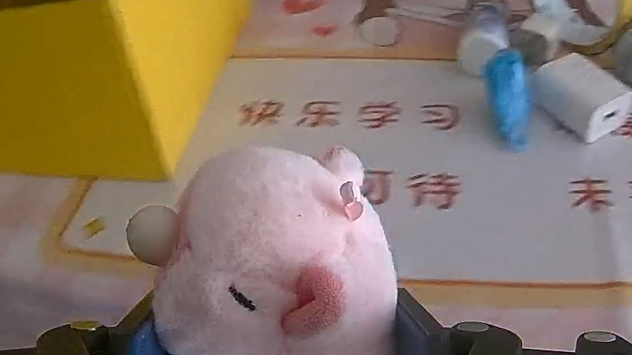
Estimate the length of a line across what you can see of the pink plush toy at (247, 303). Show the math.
True span ≈ 4.9 cm
Edge pixels: (153, 303), (396, 303)
Apparent span = 396 - 153 = 243 px
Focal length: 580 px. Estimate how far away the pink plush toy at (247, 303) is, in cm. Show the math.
Distance = focal length × true span / apparent span = 580 × 4.9 / 243 = 11.7 cm
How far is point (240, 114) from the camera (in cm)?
36.8
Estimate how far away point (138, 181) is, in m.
0.333
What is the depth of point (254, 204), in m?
0.111
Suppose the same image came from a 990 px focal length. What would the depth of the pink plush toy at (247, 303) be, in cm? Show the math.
Distance = focal length × true span / apparent span = 990 × 4.9 / 243 = 20.0 cm
